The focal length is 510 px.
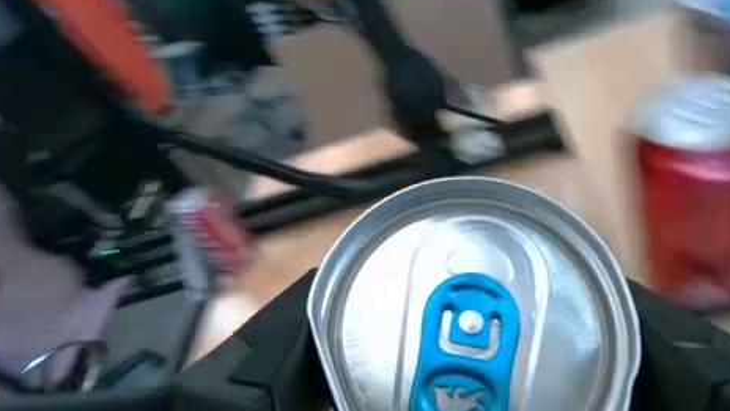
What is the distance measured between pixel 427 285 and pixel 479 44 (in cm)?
197.7

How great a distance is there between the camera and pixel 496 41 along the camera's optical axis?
1.913 m

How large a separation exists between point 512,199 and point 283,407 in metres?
0.050

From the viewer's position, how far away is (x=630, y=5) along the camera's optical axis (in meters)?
2.355

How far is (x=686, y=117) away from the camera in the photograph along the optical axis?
0.714ft

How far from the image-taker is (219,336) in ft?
2.225

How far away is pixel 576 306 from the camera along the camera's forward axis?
83 mm

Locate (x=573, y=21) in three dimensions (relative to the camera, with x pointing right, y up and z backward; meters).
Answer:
(1.029, 0.908, -2.461)

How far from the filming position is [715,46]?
254mm

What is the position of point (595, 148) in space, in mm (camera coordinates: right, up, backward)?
(188, 46, -405)

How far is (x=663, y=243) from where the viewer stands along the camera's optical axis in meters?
0.245

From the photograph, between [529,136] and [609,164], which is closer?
[609,164]

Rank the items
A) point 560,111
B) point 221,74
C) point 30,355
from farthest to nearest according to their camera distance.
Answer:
point 221,74 > point 30,355 > point 560,111

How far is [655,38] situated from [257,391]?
54.7 cm

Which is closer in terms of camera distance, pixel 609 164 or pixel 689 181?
pixel 689 181

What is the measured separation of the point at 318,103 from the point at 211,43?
3.148 ft

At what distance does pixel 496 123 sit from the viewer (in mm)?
708

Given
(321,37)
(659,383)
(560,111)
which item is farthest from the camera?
(321,37)

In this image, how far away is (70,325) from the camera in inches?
98.59

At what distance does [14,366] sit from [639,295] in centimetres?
264.4

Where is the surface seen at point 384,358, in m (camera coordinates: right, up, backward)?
(0.003, -0.025, -0.084)

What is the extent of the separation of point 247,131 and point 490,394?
2.851 m
